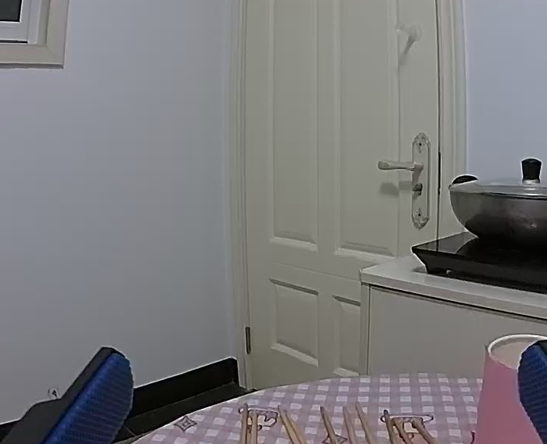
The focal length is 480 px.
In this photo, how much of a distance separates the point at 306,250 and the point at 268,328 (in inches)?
15.33

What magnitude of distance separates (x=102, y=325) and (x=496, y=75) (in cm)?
145.7

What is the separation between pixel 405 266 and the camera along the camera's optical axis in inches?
33.63

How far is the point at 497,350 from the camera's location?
384mm

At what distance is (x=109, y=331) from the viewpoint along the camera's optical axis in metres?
1.622

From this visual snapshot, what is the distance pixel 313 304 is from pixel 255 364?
460 mm

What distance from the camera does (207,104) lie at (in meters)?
1.791

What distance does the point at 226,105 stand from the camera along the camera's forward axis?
1.842 metres

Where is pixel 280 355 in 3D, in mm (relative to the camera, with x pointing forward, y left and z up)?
(1780, -21, -500)

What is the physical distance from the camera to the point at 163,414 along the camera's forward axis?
67.15 inches

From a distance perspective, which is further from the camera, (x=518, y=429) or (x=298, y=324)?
(x=298, y=324)

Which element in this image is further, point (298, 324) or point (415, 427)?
point (298, 324)

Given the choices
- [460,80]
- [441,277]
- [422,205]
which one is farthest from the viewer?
[422,205]

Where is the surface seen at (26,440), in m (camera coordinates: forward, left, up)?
(0.077, 0.048, -0.041)

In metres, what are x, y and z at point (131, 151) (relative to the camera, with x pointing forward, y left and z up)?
(1.624, 0.494, 0.242)

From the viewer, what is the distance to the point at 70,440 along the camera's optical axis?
8.3cm

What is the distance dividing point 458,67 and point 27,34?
135.3 centimetres

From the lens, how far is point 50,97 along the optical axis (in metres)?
1.414

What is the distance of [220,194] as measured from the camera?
6.146ft

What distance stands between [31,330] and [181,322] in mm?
592

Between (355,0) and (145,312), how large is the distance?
1.277 metres

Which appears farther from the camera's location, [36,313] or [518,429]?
[36,313]

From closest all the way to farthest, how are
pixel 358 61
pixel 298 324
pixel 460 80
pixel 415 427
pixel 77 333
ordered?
pixel 415 427, pixel 460 80, pixel 358 61, pixel 77 333, pixel 298 324
